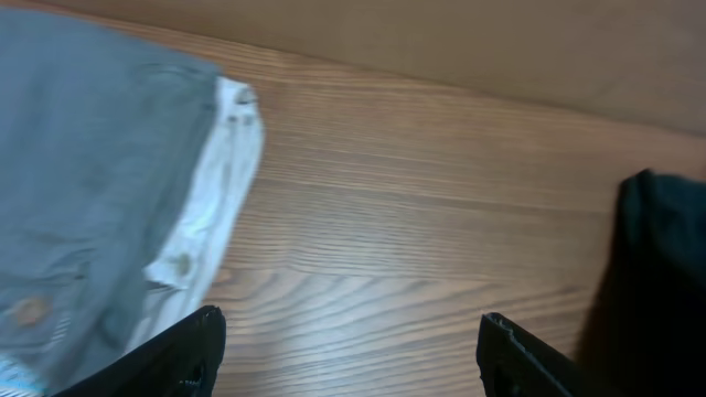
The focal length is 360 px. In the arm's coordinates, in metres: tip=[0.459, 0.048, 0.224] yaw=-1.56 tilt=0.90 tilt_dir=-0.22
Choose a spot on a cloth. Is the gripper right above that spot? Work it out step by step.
Cloth: at (108, 106)
Going straight down, the gripper lands at: (276, 344)
Error right in the picture: about -0.130 m
Error up in the picture: about 0.142 m
Picture right, in the arm's axes = (cos(yaw), sin(yaw)) = (cos(-1.56), sin(-1.56)) = (0.011, -1.000)
Picture up, in the arm's axes = (-sin(yaw), cos(yaw)) = (1.000, 0.011)
Move = error right * picture right + error up * picture up = -0.130 * (0.011, -1.000) + 0.142 * (1.000, 0.011) = (0.141, 0.132) m
Goal = tip + move = (0.459, 0.048) + (0.141, 0.132) = (0.600, 0.180) m
Distance to move = sqrt(0.141^2 + 0.132^2) = 0.193 m
Lined up (within 0.02 m)? 0.193 >= 0.02, so no
